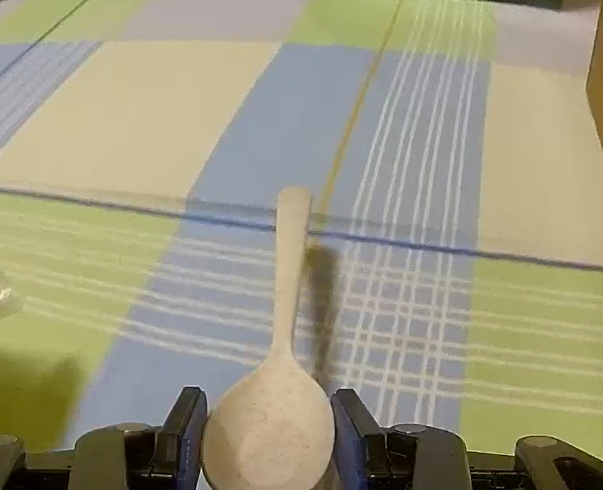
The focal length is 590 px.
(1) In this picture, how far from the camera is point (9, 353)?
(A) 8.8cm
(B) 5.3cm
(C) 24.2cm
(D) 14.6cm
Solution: (C) 24.2cm
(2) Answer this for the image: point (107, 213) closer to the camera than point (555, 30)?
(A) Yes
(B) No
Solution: (A) Yes
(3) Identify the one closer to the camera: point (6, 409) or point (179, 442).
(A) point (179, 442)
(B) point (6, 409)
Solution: (A) point (179, 442)
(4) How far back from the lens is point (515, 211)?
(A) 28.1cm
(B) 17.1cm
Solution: (A) 28.1cm
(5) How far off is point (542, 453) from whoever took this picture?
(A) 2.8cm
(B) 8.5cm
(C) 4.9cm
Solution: (B) 8.5cm
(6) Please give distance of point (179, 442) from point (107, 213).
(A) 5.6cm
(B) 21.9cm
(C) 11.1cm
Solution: (B) 21.9cm
